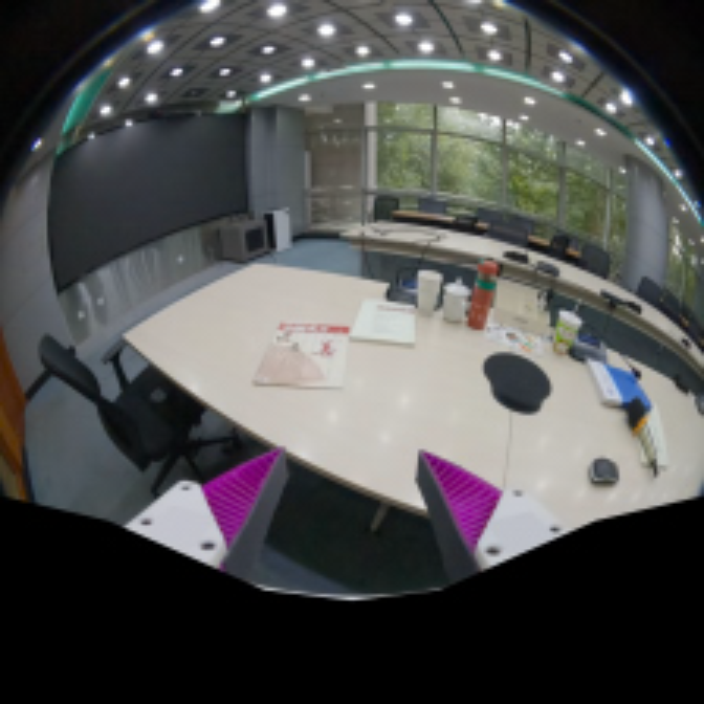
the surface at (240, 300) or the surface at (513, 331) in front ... the surface at (513, 331)
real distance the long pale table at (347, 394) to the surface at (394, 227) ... 2.28 meters
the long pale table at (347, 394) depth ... 0.60 meters
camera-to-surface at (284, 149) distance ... 4.00 meters
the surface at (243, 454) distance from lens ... 1.29 meters
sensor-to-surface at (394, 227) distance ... 2.44 meters
